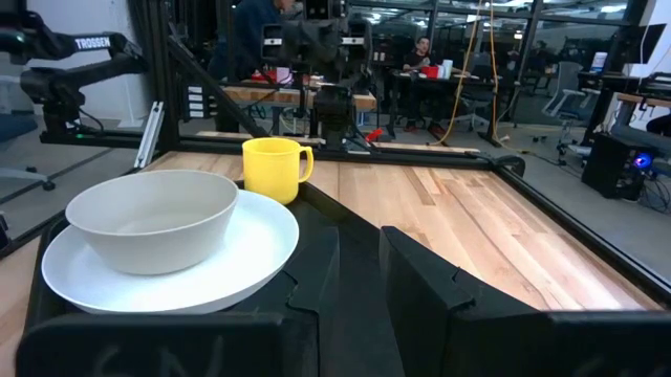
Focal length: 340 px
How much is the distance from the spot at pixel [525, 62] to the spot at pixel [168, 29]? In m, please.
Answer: 4.428 m or so.
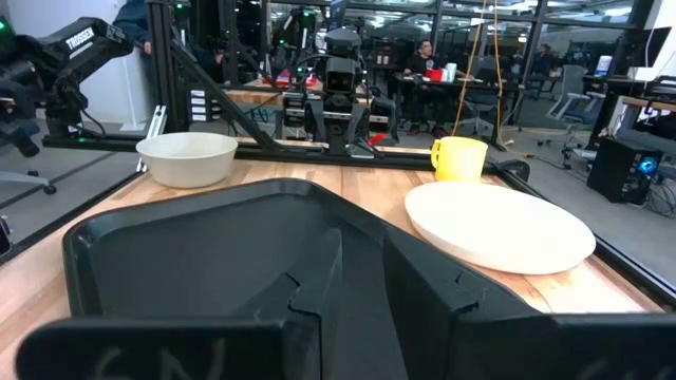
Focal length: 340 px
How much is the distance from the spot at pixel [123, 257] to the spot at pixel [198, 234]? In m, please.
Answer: 0.088 m or so.
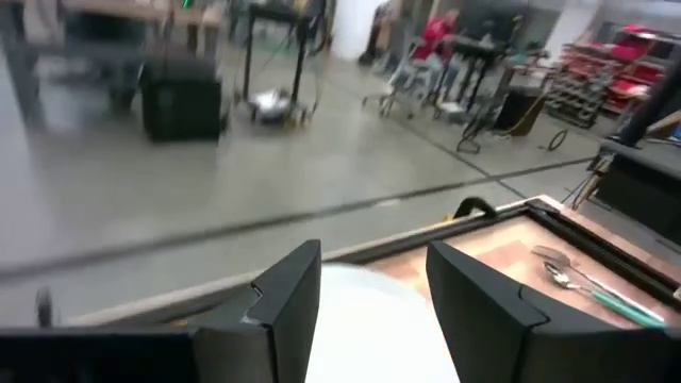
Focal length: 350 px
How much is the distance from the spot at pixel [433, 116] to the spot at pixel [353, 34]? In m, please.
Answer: 2.052 m or so.
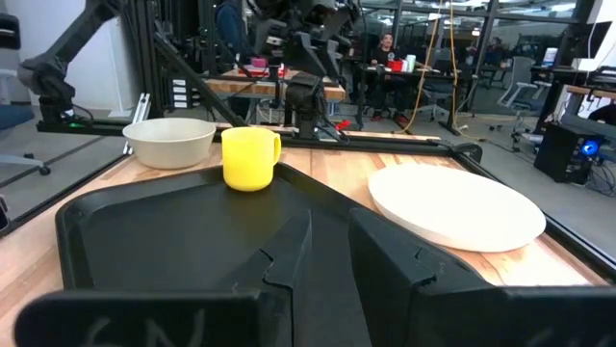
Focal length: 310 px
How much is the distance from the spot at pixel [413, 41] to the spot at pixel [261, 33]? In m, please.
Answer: 4.078 m or so.
